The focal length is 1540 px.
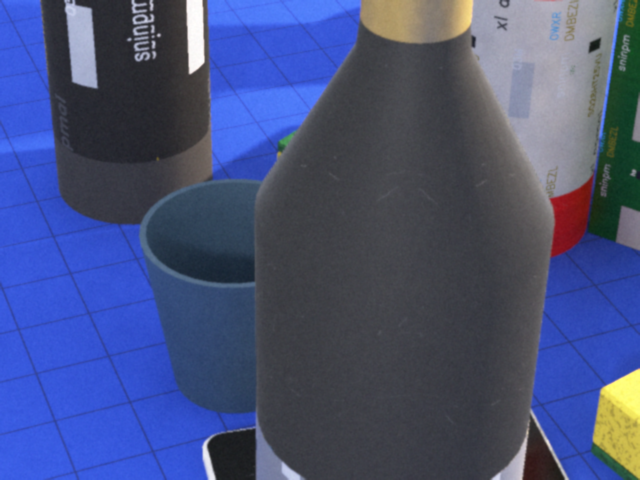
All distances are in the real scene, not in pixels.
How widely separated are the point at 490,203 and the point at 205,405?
33.1 cm

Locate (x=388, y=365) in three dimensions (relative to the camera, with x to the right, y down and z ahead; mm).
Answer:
(19, 35, 431)

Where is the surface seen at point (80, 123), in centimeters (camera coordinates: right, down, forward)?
(-12.7, -6.2, 81.6)

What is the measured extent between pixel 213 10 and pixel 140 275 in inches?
11.97

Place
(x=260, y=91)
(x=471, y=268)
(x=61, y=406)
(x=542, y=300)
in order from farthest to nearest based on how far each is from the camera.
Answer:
1. (x=260, y=91)
2. (x=61, y=406)
3. (x=542, y=300)
4. (x=471, y=268)

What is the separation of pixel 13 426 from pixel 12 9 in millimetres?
423

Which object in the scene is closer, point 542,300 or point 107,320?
point 542,300

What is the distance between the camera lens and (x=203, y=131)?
0.845 metres

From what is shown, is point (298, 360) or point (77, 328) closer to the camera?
point (298, 360)

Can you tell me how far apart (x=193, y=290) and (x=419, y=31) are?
290mm

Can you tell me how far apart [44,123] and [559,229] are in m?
0.322

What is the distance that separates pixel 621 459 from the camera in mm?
687

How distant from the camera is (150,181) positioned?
0.833m

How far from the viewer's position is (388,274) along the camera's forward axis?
416mm

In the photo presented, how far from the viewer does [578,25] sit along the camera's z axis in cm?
74.6

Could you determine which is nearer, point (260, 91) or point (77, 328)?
point (77, 328)

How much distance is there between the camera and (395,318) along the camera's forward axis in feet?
1.381

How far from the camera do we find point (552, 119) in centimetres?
77.4

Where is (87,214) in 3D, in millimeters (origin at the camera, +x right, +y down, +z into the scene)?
(-129, -14, 851)

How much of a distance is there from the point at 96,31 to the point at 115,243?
0.120m

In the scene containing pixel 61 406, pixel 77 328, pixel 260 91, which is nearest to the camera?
pixel 61 406

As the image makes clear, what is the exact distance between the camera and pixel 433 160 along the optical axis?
1.353 ft

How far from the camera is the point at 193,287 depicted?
2.191 feet
